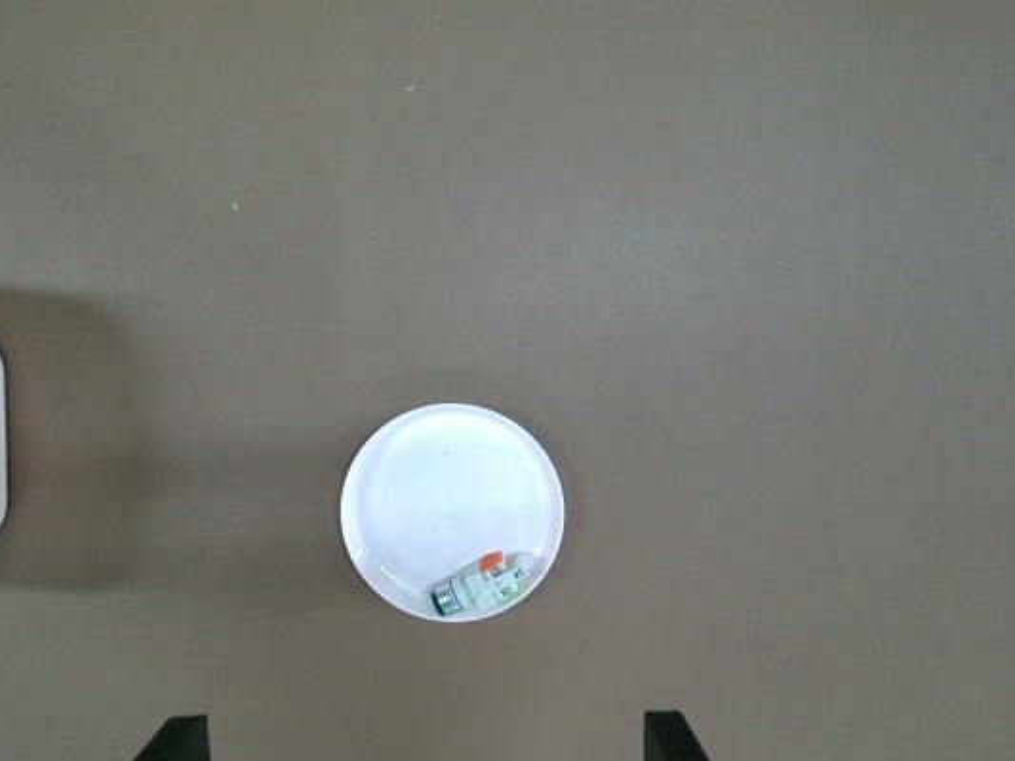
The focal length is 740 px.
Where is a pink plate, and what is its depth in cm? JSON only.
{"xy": [450, 507], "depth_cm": 62.1}
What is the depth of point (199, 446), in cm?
62.3
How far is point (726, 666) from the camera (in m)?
0.646
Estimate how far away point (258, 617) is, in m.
0.647
